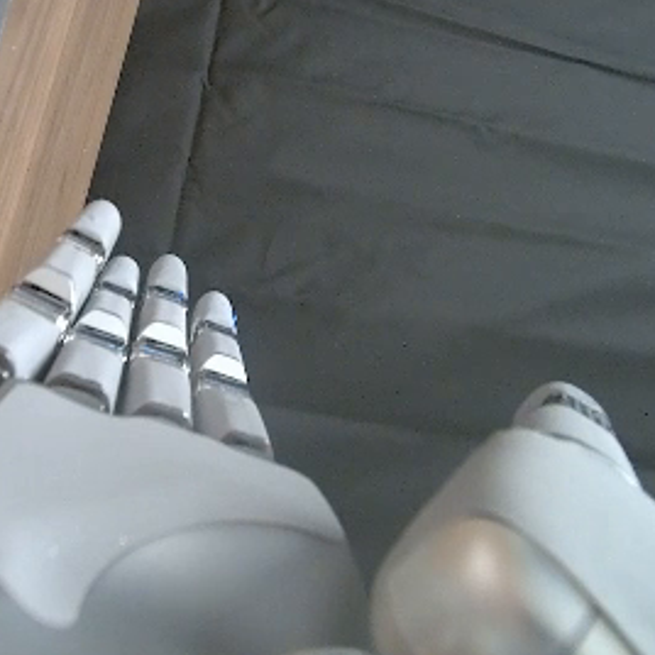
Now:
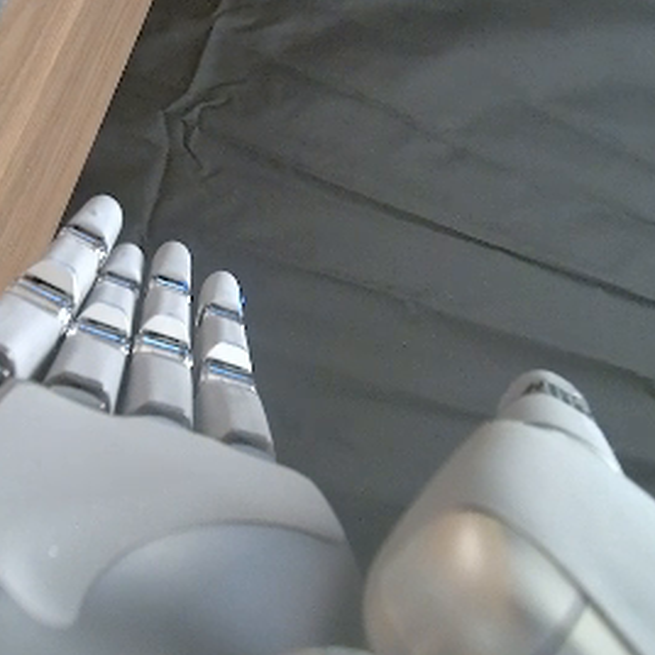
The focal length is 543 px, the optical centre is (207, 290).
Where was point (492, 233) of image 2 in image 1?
[574, 45]
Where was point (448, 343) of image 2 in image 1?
[525, 167]
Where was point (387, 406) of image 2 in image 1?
[462, 236]
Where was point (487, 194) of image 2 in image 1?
[569, 1]
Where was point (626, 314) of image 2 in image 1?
out of view
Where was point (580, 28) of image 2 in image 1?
out of view
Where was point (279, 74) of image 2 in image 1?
out of view
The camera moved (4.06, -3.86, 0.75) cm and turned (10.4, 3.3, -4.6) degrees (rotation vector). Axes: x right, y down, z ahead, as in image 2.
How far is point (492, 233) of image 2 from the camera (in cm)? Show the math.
Match in image 1: (574, 45)
Lens distortion: small, but non-square pixels can throw off triangulation
Estimated depth ≈ 59.6 cm
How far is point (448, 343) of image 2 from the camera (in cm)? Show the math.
Match in image 1: (525, 167)
Lens distortion: small, but non-square pixels can throw off triangulation
Estimated depth ≈ 55.9 cm
